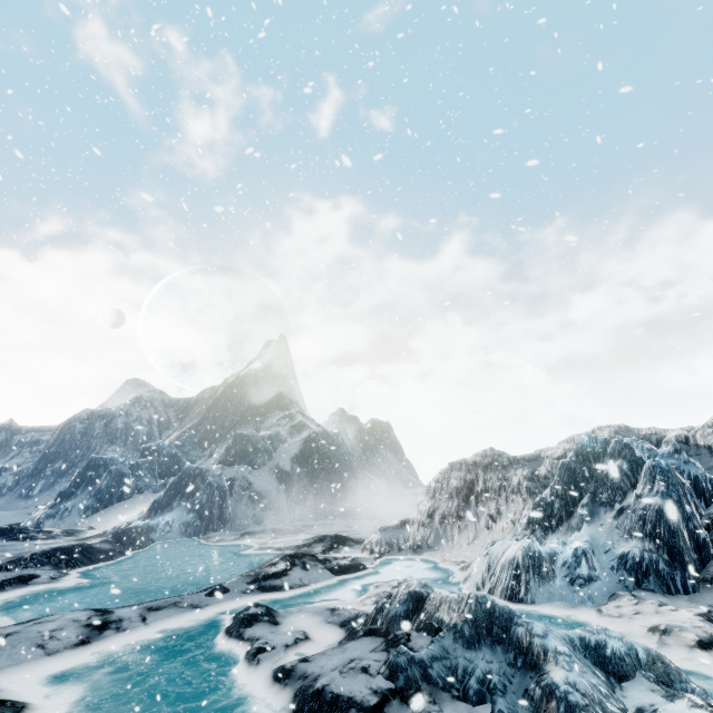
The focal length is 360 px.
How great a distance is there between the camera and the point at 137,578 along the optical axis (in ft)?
51.3

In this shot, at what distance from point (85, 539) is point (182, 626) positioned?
65.6 feet

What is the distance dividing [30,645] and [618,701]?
1095 centimetres

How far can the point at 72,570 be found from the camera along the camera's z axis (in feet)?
53.8

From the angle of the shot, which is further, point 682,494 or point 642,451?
point 642,451

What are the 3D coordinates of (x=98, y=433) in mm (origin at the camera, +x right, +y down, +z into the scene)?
(-55931, 16791, 77312)

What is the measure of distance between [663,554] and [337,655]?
34.6 ft

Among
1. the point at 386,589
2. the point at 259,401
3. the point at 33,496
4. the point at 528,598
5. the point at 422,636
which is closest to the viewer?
the point at 422,636

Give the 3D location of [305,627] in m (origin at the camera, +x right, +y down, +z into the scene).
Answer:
(-1.23, 6.57, 8.63)

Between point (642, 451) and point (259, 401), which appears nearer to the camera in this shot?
point (642, 451)

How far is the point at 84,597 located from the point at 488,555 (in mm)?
14481

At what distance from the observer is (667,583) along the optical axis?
32.8 feet

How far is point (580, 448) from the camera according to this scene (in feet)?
53.7

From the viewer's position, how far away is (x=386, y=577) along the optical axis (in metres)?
14.5

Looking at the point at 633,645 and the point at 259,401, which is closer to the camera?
the point at 633,645

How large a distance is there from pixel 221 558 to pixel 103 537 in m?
9.03

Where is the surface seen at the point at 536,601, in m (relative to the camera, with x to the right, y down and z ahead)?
(4.91, 6.68, 9.73)

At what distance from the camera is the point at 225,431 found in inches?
2158

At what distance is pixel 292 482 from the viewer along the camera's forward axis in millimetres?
38531

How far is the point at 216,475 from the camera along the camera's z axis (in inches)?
1393

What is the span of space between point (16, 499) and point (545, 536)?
8905 cm

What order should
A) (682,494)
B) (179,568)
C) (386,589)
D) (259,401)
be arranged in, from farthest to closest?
1. (259,401)
2. (179,568)
3. (682,494)
4. (386,589)

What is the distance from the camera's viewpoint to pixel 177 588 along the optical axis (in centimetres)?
1384
